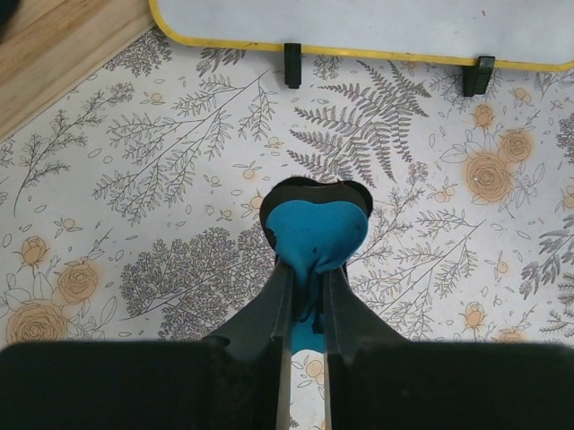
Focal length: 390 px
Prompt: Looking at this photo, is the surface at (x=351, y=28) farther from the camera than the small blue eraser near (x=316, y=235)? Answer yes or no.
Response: yes

